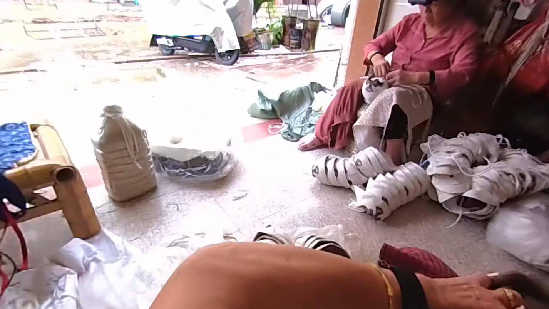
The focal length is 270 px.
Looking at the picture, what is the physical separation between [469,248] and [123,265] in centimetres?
121.2

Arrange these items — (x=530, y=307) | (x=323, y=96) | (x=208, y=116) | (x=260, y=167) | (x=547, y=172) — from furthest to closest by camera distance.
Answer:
(x=208, y=116) → (x=323, y=96) → (x=260, y=167) → (x=547, y=172) → (x=530, y=307)

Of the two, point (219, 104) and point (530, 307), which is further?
point (219, 104)

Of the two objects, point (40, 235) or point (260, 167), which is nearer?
point (40, 235)

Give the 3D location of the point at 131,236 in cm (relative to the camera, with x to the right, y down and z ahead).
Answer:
(-52.8, 30.4, 101.2)

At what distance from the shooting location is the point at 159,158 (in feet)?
4.294

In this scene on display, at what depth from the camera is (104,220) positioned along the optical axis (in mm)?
1079

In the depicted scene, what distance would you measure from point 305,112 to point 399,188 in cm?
88.7

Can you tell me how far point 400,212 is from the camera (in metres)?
1.171

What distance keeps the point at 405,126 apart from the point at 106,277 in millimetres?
1300

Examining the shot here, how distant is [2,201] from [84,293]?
0.364 m

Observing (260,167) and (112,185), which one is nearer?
(112,185)

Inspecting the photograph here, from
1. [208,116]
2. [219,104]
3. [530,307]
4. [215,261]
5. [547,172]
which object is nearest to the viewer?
[215,261]

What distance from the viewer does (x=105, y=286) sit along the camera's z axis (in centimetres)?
76.4

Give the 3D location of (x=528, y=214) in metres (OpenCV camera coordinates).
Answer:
(0.916, 0.217, 0.985)

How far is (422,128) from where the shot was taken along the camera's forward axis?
4.620 feet

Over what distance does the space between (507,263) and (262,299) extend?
118.0 cm

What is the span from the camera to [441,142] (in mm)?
1228

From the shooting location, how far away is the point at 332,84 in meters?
2.588

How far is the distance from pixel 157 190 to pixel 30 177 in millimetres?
486

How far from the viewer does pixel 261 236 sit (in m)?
0.902

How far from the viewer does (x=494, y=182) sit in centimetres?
103.5

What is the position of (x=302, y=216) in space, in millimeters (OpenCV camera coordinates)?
(117, 262, 1158)
